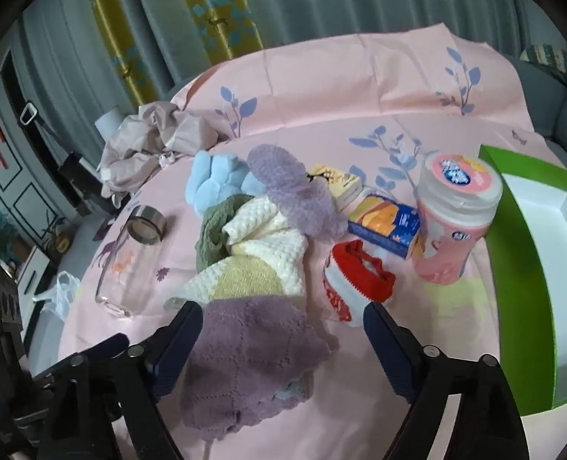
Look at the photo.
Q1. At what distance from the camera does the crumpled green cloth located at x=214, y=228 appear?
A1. 20.1 cm

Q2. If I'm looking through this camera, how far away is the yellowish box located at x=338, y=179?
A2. 27.3 cm

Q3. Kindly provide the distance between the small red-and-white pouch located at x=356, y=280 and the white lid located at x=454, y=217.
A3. 8.3 cm

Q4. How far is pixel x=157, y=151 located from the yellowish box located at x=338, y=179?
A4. 49.8 cm

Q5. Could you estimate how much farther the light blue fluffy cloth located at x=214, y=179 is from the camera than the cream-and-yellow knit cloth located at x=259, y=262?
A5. 8.3 cm

